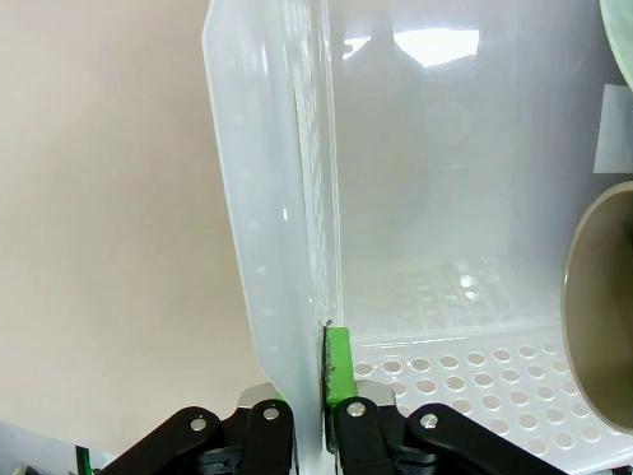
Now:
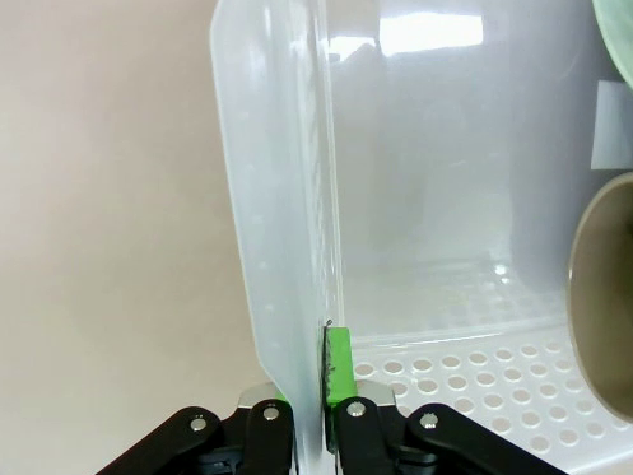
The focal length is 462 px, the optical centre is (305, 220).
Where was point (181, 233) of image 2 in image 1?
[90, 160]
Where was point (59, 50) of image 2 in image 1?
out of view
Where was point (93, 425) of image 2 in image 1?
[28, 346]
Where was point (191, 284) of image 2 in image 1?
[100, 209]
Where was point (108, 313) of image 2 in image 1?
[34, 235]
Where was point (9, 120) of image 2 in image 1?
out of view
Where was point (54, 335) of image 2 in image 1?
out of view
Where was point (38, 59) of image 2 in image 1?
out of view
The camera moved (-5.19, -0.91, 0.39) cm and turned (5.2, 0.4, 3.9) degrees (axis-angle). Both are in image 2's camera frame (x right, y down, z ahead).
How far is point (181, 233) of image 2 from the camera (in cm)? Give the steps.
Same point in image 1: (90, 160)
Lens distortion: too large to triangulate
Estimated depth ≈ 20.6 cm
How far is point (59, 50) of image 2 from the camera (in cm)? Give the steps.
Same point in image 1: out of view, so can't triangulate
Estimated depth ≈ 17.8 cm
